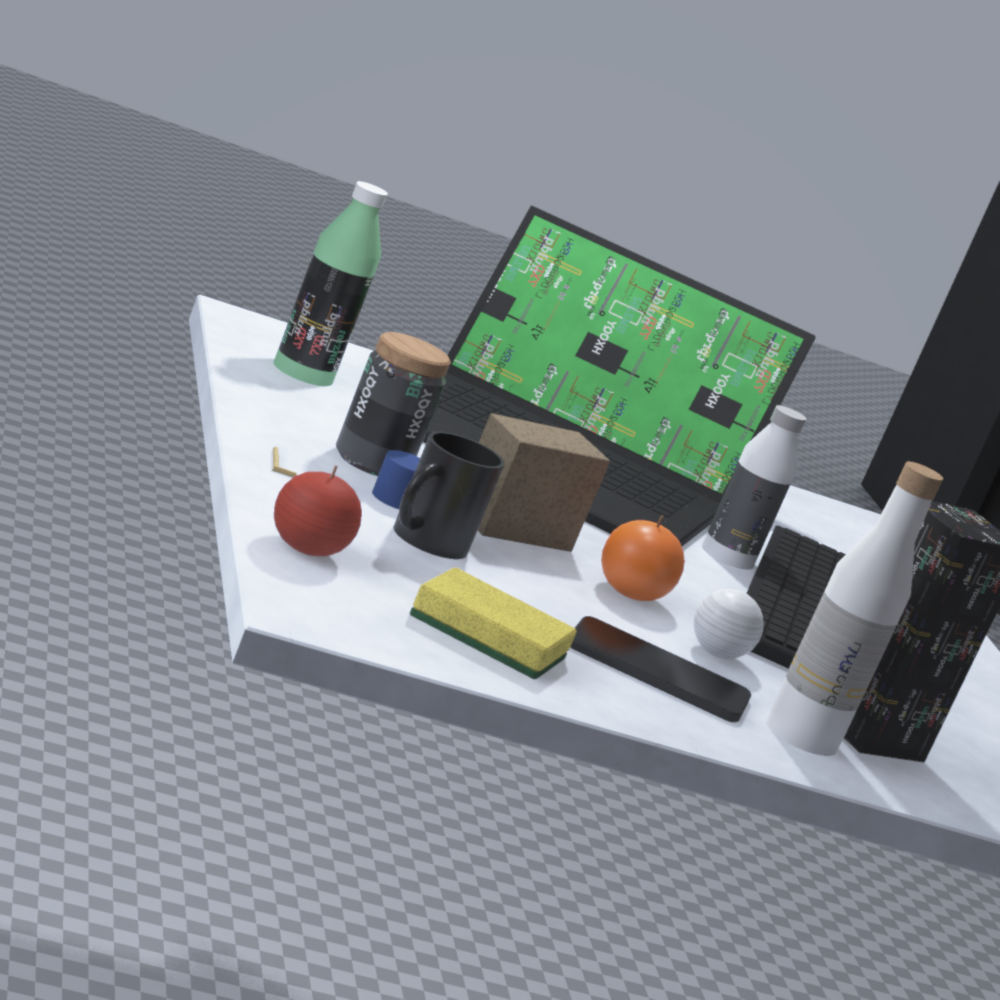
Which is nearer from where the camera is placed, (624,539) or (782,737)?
(782,737)

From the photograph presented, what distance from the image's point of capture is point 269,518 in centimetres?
186.8

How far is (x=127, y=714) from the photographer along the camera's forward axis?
308.4 centimetres

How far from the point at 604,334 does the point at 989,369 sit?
2936 mm

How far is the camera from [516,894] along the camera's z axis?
9.935ft

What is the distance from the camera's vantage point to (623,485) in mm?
2273

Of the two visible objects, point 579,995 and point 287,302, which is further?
point 287,302

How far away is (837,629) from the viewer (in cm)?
181.3

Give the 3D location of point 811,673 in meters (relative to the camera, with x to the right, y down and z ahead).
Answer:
(0.236, 0.132, 1.827)

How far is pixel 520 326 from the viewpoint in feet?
7.910

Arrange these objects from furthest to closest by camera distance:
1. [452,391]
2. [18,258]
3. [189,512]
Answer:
1. [18,258]
2. [189,512]
3. [452,391]

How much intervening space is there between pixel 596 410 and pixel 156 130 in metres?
4.134

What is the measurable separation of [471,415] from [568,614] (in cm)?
41.8

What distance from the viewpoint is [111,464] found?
3.896 m

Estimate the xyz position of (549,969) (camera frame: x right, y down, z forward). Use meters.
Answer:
(0.059, 0.561, 2.879)

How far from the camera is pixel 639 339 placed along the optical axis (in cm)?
239.4

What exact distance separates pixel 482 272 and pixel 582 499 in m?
4.190
